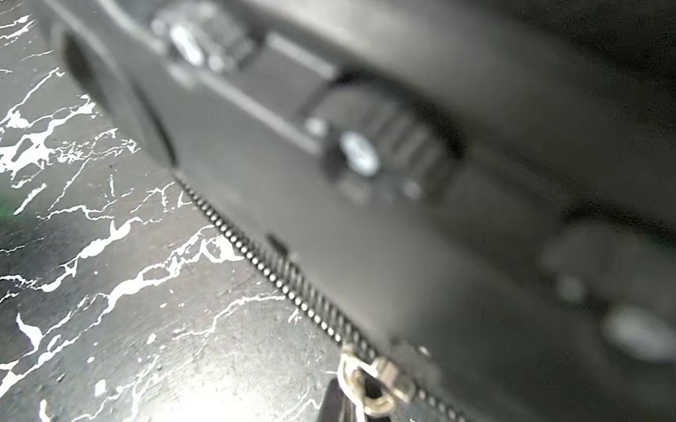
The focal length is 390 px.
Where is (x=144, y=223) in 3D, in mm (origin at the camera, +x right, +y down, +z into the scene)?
(-108, 6, 230)

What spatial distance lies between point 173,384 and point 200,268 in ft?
0.166

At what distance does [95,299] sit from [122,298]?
0.014 meters

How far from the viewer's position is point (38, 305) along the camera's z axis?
0.721 ft

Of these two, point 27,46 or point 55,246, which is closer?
point 55,246

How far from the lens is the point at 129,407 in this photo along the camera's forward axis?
0.191 metres

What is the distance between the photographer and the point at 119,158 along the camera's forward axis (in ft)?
0.832

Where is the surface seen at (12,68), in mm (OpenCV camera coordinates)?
(-247, -103, 307)

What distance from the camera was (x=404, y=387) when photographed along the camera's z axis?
0.087m

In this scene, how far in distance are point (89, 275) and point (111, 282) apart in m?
0.014

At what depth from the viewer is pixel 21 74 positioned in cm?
30.2

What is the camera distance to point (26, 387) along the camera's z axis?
0.665ft

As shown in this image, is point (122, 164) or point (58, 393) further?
point (122, 164)

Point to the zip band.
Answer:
(274, 271)

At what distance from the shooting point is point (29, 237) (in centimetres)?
23.9

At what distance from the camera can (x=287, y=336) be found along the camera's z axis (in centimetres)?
19.3

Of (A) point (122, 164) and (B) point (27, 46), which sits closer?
(A) point (122, 164)

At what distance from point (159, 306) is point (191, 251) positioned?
29 mm
